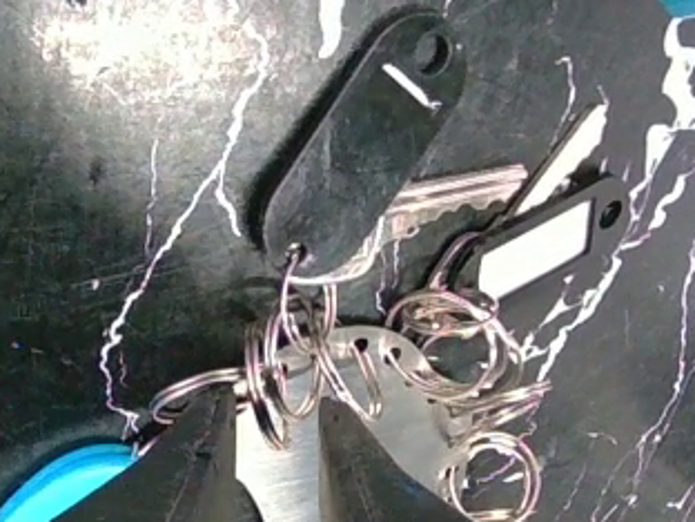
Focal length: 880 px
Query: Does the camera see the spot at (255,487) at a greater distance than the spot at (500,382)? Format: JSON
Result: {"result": false}
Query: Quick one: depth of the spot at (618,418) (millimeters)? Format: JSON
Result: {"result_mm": 243}
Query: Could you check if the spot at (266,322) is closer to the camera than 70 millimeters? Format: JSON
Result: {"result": false}
